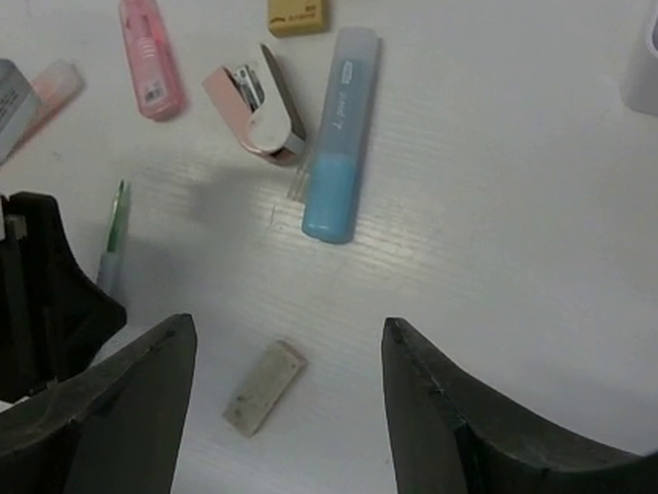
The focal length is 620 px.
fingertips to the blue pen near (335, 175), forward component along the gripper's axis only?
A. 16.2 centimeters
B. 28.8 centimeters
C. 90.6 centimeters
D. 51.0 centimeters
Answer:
A
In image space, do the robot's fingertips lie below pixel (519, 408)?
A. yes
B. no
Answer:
B
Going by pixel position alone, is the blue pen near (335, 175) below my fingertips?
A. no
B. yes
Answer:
A
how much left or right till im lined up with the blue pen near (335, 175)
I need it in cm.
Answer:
1.9 centimeters to the right
